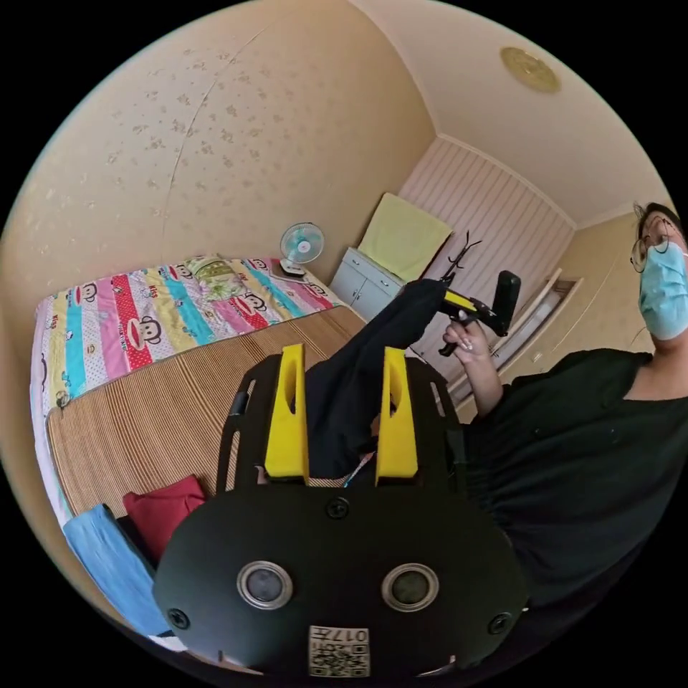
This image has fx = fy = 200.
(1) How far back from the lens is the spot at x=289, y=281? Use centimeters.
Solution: Roughly 160.0 cm.
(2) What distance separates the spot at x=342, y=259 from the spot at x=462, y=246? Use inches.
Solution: Roughly 62.8 in.
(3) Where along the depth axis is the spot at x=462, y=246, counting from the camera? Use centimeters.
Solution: Roughly 211.5 cm.
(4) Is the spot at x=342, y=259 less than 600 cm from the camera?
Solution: Yes.
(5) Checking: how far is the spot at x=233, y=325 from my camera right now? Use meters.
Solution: Roughly 1.005 m.
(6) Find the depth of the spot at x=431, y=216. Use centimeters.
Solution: Roughly 198.8 cm.
